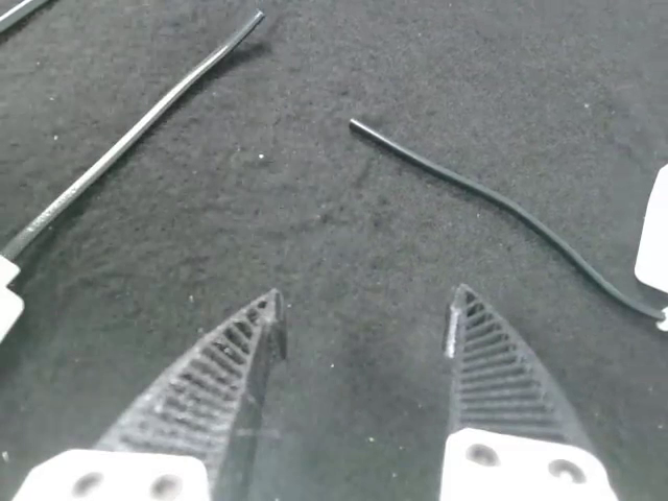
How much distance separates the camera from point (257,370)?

0.106 metres

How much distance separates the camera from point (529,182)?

0.175 metres

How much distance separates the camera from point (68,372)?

0.149 metres

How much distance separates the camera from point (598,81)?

0.191 metres

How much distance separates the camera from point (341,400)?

0.148 metres

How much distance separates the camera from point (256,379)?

0.104 metres

